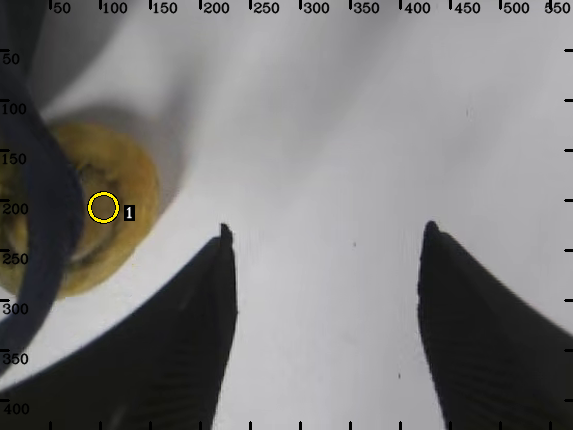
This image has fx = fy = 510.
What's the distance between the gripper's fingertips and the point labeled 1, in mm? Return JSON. {"value_mm": 121}
